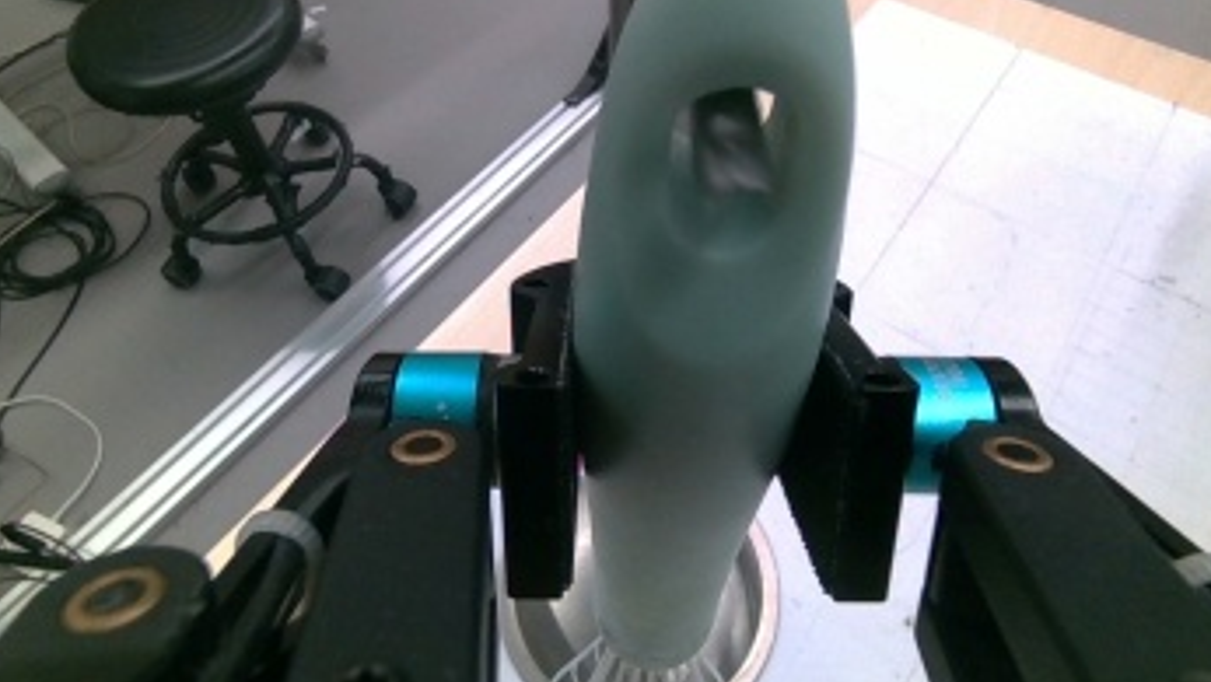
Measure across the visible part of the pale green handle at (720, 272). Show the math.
Real span ≈ 2.8 cm
Edge pixels: (578, 252), (831, 288)
Span in the image = √((831 − 578)² + (288 − 252)²) = 256 px
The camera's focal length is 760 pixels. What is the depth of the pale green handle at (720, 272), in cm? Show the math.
Distance from the camera = focal length × real span / span in the image = 760 × 2.8 / 256 = 8.3 cm
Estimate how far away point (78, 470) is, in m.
1.12
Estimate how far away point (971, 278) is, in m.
0.51
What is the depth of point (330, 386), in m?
1.20
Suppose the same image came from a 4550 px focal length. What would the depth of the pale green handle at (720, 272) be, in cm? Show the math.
Distance from the camera = focal length × real span / span in the image = 4550 × 2.8 / 256 = 49.8 cm
